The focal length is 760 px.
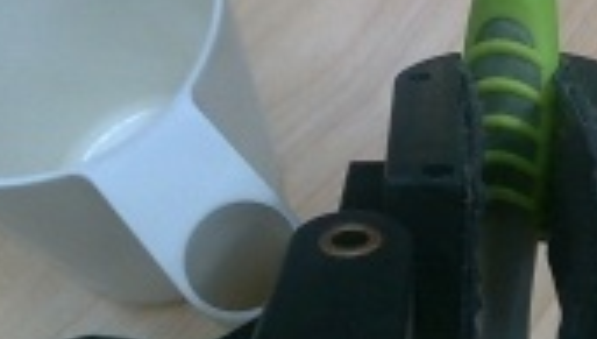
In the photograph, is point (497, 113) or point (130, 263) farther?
point (130, 263)

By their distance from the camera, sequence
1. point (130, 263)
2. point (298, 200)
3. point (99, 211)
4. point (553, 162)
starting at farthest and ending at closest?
1. point (298, 200)
2. point (130, 263)
3. point (99, 211)
4. point (553, 162)

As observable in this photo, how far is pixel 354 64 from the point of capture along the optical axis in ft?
0.850

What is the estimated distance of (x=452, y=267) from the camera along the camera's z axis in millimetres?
76

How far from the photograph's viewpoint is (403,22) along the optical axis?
26.3 centimetres

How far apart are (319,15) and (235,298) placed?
0.487 ft

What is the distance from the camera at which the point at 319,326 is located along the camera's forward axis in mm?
63

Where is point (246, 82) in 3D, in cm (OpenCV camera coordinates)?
(-1.2, -2.1, 18.8)

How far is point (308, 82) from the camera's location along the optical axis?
0.258m

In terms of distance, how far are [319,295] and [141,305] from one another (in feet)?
0.579

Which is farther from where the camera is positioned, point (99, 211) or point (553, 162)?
point (99, 211)

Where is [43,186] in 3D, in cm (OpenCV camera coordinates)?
(-4.5, 0.3, 14.7)

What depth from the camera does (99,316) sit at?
0.774 ft

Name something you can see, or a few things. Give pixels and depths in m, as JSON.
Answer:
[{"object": "white plastic cup", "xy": [29, 54], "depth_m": 0.212}]

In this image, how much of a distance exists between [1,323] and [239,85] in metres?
0.112

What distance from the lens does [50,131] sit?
23.5 centimetres

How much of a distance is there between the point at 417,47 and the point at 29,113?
12.2cm

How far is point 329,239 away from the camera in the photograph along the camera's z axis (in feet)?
0.242
